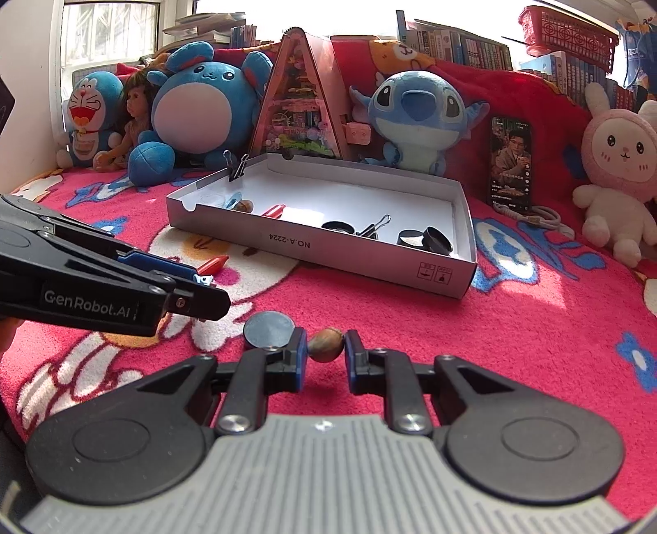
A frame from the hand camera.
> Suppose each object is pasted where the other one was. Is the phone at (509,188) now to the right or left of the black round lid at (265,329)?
Left
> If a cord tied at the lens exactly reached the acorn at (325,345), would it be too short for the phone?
Yes
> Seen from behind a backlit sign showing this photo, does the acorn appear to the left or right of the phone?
Right
